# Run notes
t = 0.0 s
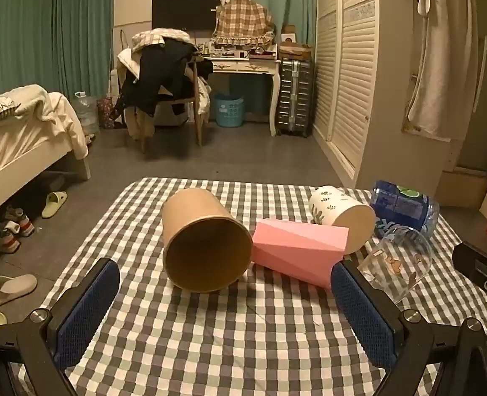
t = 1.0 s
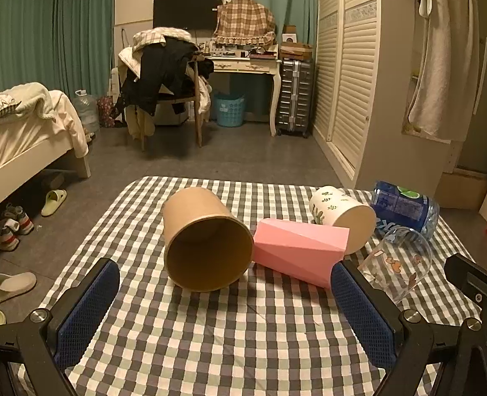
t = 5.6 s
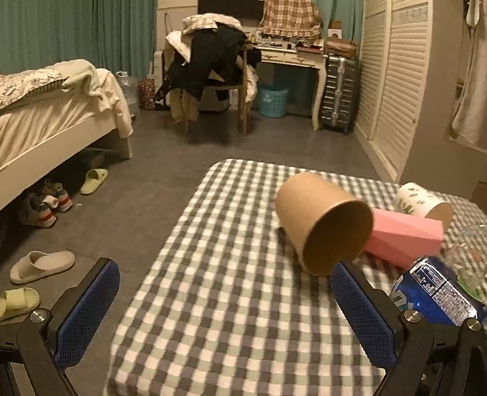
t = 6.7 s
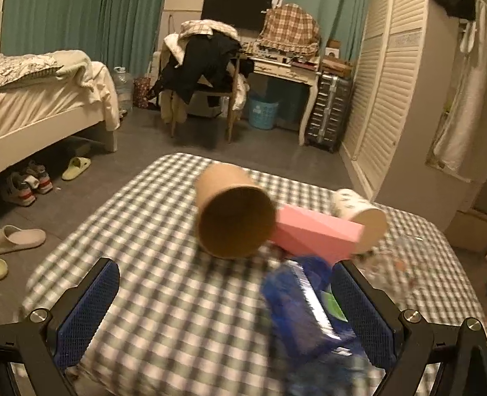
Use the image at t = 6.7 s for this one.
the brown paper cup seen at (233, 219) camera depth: 0.33 m.
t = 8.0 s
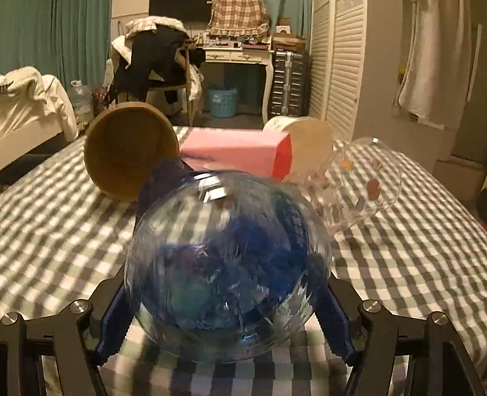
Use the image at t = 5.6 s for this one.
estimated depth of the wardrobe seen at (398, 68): 1.33 m.
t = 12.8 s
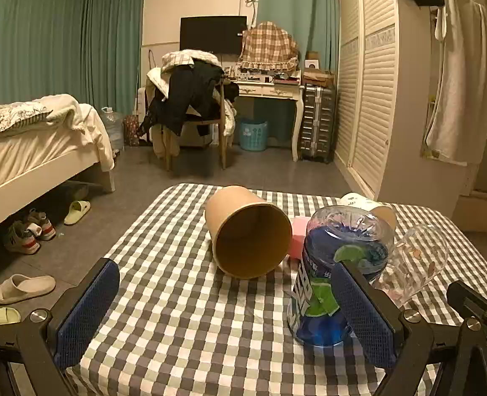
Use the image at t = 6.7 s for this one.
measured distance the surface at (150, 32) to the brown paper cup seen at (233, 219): 3.21 m.
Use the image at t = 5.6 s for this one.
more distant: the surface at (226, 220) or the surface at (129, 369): The surface at (226, 220).
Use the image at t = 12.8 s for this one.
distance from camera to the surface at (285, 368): 0.17 m.
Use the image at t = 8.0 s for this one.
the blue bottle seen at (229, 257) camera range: 0.08 m.
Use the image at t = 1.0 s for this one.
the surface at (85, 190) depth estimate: 1.35 m.
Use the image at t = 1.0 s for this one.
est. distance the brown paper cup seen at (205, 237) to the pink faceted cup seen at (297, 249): 0.12 m.
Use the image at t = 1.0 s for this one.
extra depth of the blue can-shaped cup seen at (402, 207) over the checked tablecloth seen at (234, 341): 0.11 m.
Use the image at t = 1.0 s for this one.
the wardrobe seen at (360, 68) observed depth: 1.31 m.
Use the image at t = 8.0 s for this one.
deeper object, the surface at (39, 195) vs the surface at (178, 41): The surface at (178, 41).
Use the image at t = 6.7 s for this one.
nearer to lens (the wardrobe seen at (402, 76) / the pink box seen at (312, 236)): The pink box.
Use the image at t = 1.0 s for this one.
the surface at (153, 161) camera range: 1.74 m.
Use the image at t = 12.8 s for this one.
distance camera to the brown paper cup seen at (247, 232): 0.34 m.
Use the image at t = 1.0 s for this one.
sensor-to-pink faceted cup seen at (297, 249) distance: 0.25 m.
